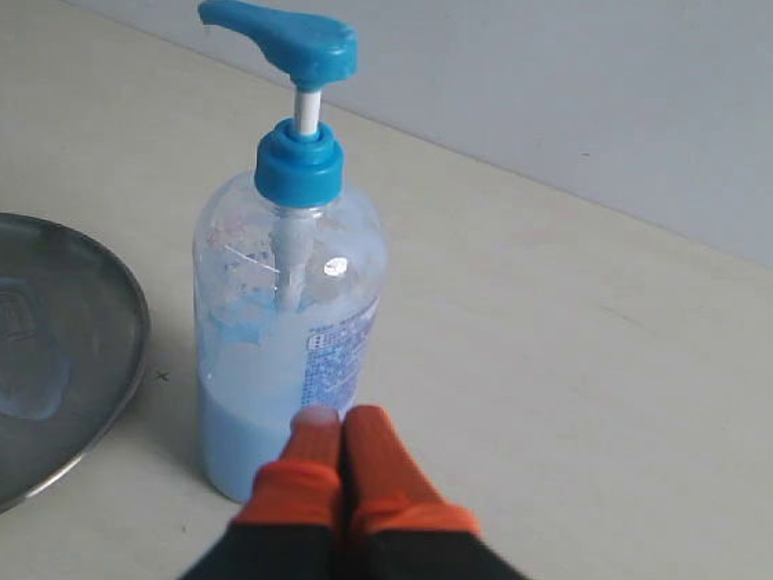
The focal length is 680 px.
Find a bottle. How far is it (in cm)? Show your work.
Pixel: (290, 254)
Endpoints: (193, 250), (385, 250)
Size in the image = 385 - 193 = 192 px
Real size ≈ 8.1 cm
Distance = focal length · real size / size in the image = 680 · 8.1 / 192 = 28.7 cm
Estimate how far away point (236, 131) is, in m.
0.651
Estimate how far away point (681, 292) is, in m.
0.550
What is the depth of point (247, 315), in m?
0.276
